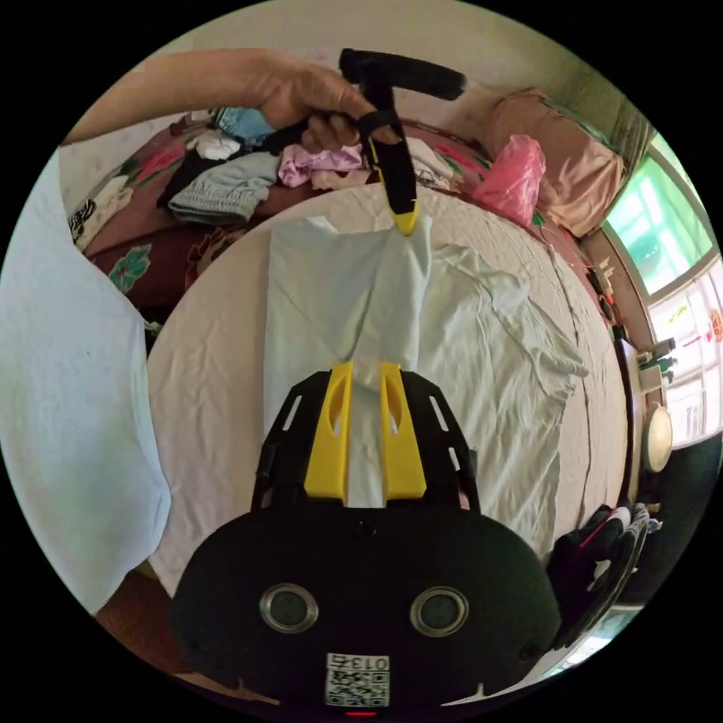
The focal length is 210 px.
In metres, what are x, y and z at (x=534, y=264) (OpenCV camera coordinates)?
(0.398, -0.232, 0.350)

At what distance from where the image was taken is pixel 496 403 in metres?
0.234

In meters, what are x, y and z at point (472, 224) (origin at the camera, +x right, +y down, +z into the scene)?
(0.226, -0.283, 0.332)

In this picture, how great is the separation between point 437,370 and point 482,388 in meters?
0.068

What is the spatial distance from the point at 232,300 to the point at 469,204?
1.676 feet

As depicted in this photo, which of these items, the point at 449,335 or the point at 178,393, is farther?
the point at 449,335

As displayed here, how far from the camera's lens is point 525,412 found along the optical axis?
9.57 inches

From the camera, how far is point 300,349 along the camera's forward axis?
19.9 cm

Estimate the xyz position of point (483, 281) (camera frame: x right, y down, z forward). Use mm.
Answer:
(183, -126, 266)

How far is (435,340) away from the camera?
234 millimetres

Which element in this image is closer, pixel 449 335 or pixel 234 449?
pixel 234 449

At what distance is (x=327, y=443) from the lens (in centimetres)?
7.3

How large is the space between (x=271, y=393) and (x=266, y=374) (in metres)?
0.019

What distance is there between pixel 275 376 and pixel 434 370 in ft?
0.546

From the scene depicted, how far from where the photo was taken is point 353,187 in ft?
0.986

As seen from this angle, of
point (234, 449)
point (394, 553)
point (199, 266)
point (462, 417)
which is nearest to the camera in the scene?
point (394, 553)

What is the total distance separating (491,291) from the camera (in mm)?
267

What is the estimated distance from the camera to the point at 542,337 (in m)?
0.290

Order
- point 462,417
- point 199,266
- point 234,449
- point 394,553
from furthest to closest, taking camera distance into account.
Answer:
point 199,266, point 462,417, point 234,449, point 394,553

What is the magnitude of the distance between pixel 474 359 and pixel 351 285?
17.3 cm

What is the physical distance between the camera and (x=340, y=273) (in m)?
0.229

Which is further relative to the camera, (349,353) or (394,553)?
(349,353)

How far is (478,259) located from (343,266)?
0.228 metres
